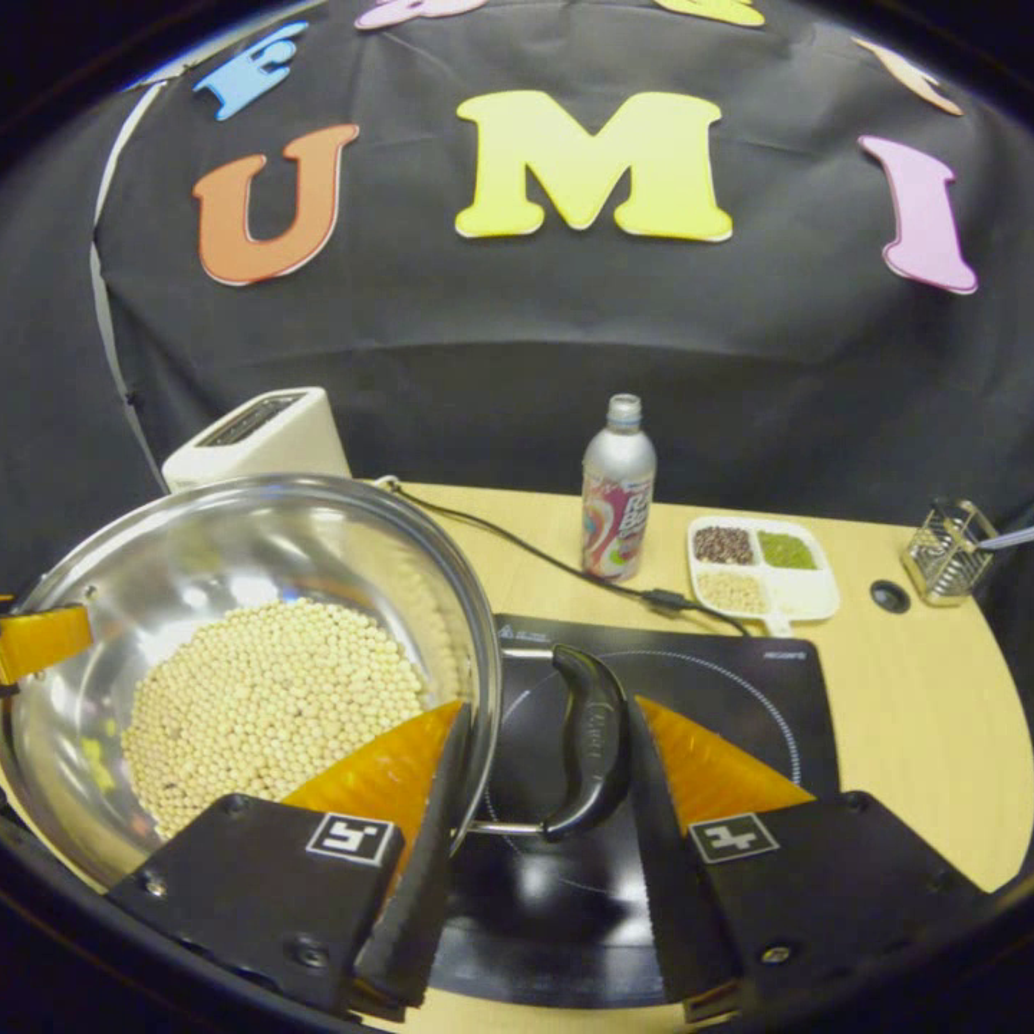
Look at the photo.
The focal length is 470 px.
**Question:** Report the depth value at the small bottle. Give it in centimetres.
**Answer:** About 38.9 cm.

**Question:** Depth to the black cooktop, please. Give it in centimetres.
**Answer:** 31.8 cm or so.

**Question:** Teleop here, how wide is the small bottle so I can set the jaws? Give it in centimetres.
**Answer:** About 6.2 cm, judging by the image.

